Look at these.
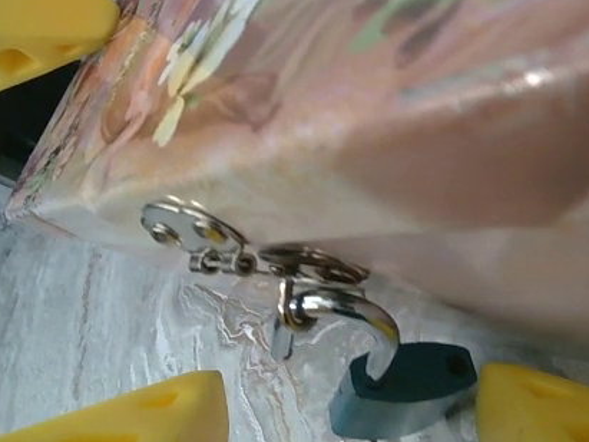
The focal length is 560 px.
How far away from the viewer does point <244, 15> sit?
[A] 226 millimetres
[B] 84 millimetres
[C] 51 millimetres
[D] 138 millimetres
B

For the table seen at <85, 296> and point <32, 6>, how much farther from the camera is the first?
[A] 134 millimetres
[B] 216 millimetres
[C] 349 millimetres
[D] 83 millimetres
B

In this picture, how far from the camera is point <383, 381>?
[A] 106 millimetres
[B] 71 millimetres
A

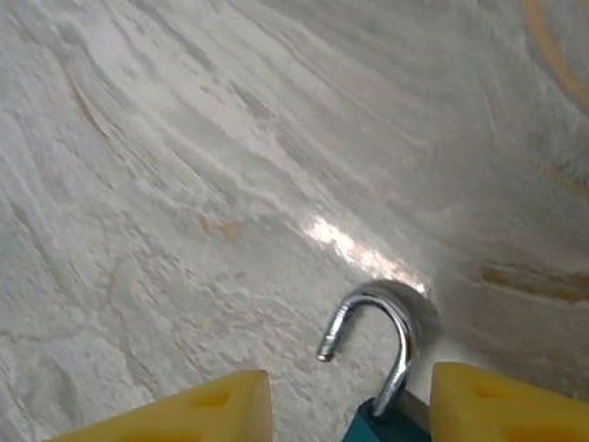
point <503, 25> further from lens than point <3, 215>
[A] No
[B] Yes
A

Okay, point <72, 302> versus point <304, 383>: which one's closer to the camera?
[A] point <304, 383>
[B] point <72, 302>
A

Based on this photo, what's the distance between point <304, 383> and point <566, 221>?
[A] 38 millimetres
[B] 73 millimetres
B

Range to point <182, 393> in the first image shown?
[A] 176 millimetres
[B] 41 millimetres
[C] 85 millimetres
C

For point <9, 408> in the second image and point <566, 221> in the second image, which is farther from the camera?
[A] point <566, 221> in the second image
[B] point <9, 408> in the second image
B

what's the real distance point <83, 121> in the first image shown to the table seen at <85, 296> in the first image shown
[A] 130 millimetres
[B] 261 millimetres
B

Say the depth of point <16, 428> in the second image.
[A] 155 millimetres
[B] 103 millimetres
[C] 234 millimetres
C

